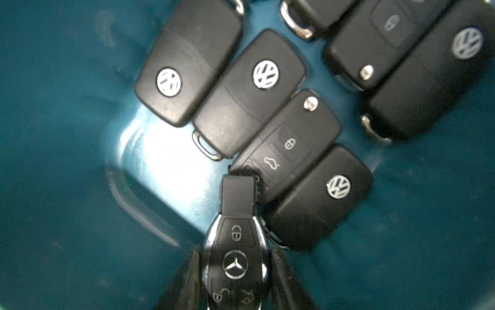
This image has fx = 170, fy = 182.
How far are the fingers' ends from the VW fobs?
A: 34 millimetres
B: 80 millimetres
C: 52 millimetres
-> B: 80 millimetres
